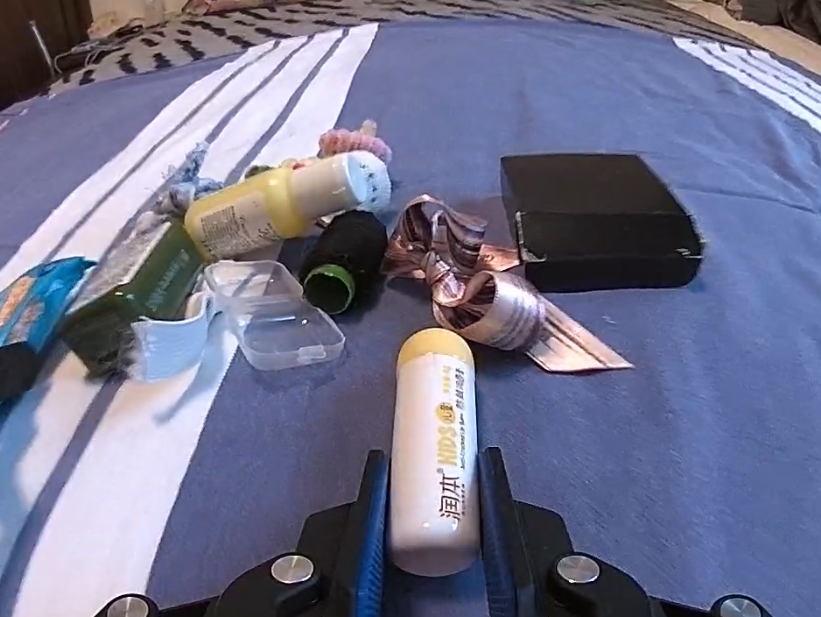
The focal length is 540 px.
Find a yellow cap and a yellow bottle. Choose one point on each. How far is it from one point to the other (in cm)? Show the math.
Yellow cap: at (437, 343), depth ≈ 14.1 cm
Yellow bottle: at (272, 209), depth ≈ 21.2 cm
Difference across the image ≈ 8.6 cm
Depth difference = 21.2 - 14.1 = 7.1 cm
Straight-line distance = sqrt(difference across the image^2 + depth difference^2) = sqrt(8.6^2 + 7.1^2) = 11.2 cm
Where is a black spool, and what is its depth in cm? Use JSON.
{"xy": [347, 261], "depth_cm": 19.2}
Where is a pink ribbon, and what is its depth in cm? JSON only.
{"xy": [482, 287], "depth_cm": 16.8}
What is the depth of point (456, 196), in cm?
26.5
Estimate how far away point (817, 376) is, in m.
0.155
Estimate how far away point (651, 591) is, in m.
0.109
